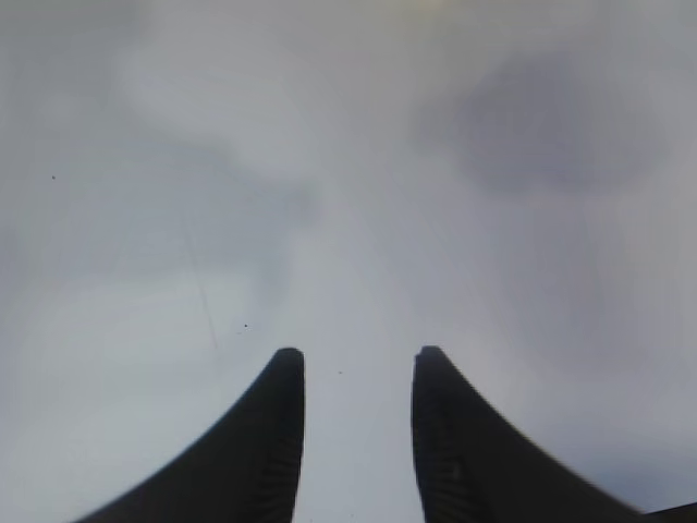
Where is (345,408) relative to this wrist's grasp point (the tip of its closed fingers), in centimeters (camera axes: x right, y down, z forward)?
(-0.4, 5.1, 15.0)

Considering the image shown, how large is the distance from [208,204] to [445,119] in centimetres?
12.5

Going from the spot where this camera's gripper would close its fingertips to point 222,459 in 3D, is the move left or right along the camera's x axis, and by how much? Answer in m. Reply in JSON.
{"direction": "left", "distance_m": 0.020}

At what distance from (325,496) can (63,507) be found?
12.8 cm

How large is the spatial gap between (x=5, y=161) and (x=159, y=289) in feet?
0.307

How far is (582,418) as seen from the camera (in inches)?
10.90

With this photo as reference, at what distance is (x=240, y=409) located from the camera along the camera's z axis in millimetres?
90

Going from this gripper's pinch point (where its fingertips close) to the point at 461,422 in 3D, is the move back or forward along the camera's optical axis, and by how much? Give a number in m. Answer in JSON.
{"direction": "back", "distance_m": 0.035}

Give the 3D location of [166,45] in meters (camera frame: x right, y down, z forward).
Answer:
(-0.088, -0.095, 0.260)

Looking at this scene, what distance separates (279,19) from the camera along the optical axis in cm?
26.2

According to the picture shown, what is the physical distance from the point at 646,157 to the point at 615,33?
0.211ft

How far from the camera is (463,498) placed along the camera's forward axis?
0.076 m

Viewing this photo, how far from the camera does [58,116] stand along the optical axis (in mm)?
258

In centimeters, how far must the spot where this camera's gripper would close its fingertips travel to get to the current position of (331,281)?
14.8

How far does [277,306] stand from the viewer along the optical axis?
0.874 feet

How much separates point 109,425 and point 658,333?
0.917ft

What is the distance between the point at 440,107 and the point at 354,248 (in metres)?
0.083

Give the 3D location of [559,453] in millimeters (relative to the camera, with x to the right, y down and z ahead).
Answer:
(108, 107, 277)

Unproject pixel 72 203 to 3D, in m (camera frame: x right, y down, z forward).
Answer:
(-0.133, -0.020, 0.260)

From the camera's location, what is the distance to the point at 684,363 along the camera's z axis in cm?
27.9

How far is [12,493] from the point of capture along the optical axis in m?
0.262

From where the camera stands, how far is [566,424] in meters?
0.276
